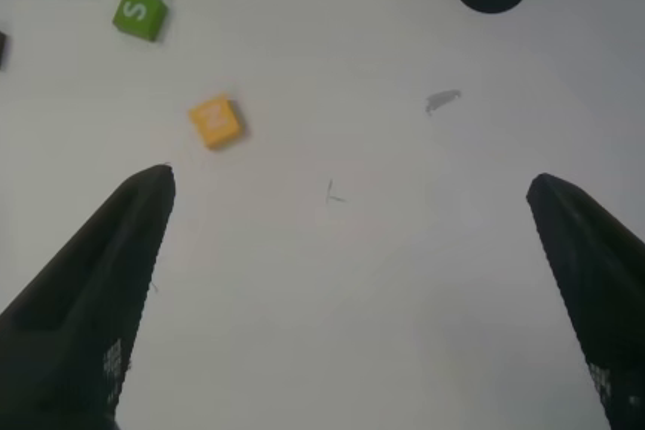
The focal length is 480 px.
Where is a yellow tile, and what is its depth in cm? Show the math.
Position in the image: (216, 121)
Edges: (206, 103), (226, 141)
Apparent size = √((226 − 206)² + (141 − 103)²) = 43 px
Physical size ≈ 3.2 cm
Depth = focal length × physical size ÷ apparent size = 480 × 3.2 ÷ 43 = 35.7 cm
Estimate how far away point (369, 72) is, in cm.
35.9
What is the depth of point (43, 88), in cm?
36.9
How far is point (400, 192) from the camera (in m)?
0.349
